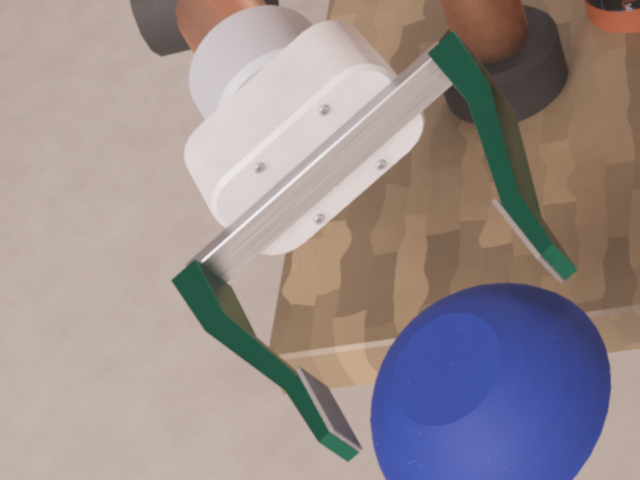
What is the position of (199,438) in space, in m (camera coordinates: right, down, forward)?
(-0.134, 0.220, 1.605)

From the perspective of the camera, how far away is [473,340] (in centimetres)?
47.6

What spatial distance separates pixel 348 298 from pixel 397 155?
0.477 feet

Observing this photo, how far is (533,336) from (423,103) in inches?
5.37

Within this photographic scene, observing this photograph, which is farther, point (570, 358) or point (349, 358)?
point (349, 358)

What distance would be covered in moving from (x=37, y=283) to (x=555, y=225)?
1.280 m

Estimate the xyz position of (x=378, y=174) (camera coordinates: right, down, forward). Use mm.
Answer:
(24, -27, 595)

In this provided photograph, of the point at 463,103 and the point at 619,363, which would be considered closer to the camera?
the point at 463,103

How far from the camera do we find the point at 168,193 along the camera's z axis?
1.939m

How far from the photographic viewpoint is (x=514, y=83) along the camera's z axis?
75.4 cm

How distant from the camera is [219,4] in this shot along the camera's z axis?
640 mm

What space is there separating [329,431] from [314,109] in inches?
5.21

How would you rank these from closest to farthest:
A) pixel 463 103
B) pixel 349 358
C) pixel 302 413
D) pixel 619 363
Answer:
pixel 302 413, pixel 349 358, pixel 463 103, pixel 619 363

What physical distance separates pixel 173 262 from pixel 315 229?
1.247 meters

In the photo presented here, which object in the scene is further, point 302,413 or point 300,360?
point 300,360

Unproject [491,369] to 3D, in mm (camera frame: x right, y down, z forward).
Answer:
(55, 42, 466)

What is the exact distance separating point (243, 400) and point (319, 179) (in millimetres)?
1071

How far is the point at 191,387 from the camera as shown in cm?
166.5

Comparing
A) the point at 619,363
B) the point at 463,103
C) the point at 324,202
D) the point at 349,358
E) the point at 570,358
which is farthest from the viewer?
the point at 619,363

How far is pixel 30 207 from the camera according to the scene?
2.020 meters

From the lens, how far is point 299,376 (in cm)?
52.3

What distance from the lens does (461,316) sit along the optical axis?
0.483 metres

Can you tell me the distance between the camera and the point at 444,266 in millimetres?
716
